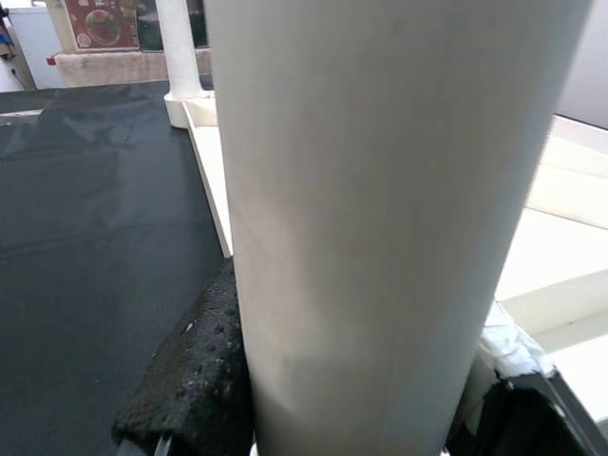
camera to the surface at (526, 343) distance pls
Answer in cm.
I'd say 6.3 cm.
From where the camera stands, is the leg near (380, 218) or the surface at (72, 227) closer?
Going with the leg near (380, 218).
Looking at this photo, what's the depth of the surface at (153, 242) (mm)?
Estimated at 287 mm.
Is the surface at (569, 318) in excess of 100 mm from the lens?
yes
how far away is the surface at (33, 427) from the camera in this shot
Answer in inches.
About 6.6 in from the camera.
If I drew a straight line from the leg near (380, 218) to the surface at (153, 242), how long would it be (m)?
They're about 0.266 m apart.
